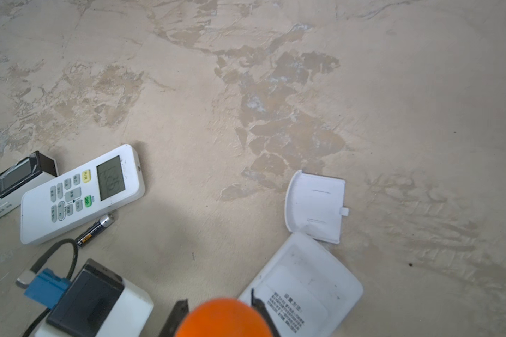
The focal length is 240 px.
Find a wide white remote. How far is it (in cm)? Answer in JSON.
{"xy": [100, 186], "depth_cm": 23.2}
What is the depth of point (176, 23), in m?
0.311
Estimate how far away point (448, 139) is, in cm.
18.8
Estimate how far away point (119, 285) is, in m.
0.132
